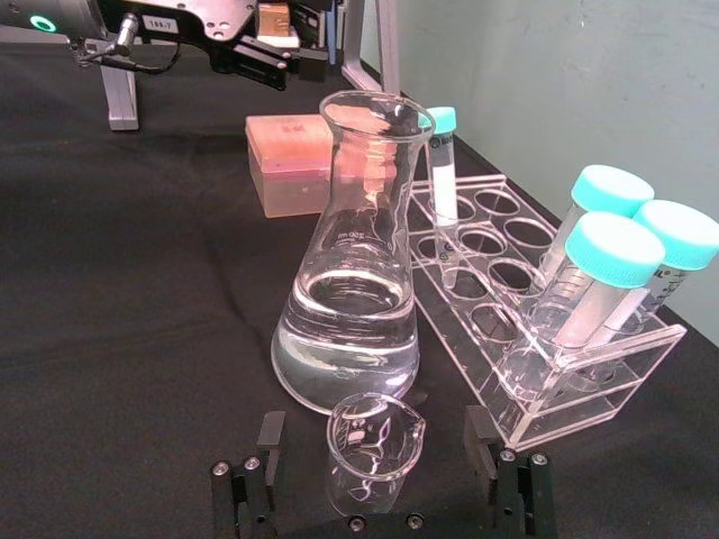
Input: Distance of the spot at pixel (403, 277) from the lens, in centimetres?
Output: 21.6 centimetres
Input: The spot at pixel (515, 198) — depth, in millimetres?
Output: 302 millimetres
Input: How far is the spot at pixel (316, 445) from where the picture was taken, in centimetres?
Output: 22.0 centimetres
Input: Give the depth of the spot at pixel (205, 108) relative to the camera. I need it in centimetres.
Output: 51.3 centimetres
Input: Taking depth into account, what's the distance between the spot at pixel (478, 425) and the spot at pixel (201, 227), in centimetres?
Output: 26.9 centimetres
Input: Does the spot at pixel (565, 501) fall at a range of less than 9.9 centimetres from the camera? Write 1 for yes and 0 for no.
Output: 0
